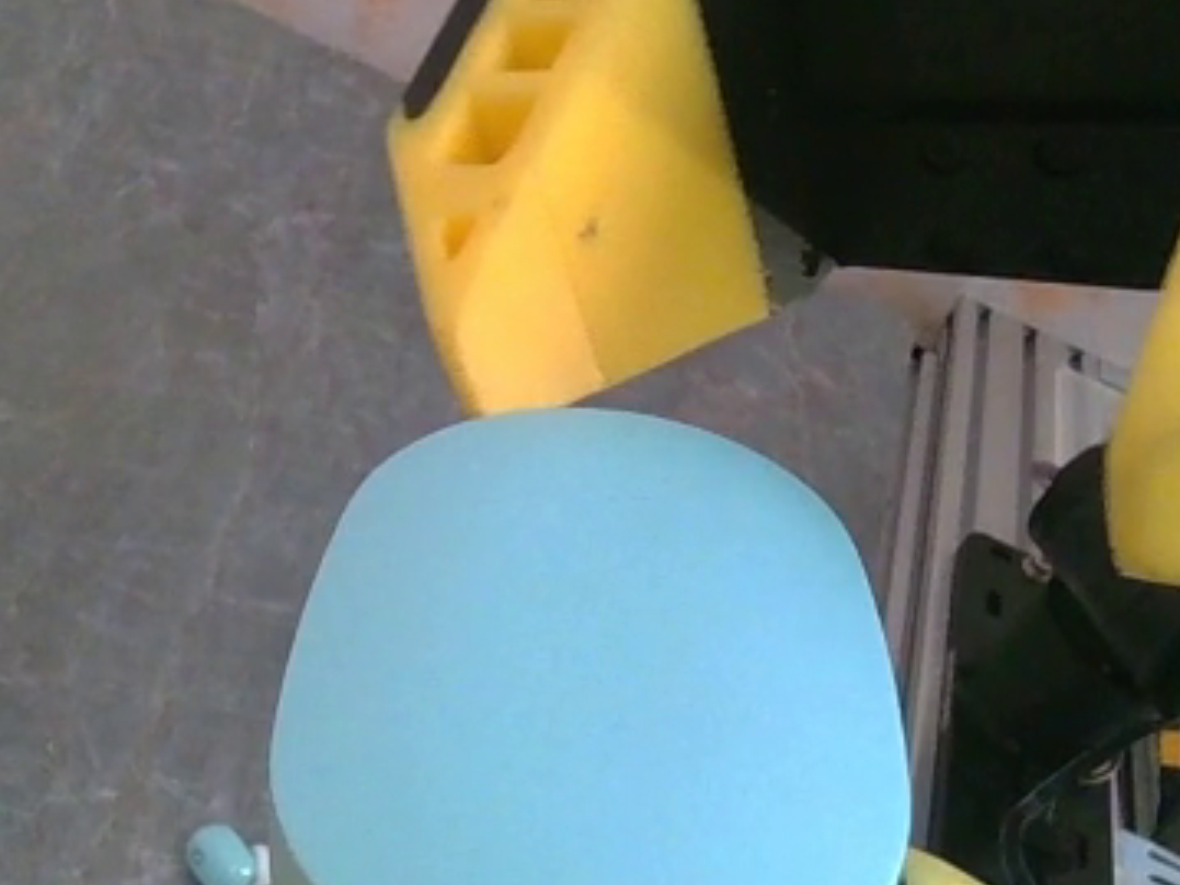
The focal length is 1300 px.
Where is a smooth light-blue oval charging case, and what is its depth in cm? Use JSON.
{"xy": [590, 755], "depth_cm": 7.4}
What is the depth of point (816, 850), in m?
0.07
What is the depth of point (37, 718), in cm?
38.7
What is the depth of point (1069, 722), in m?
0.47
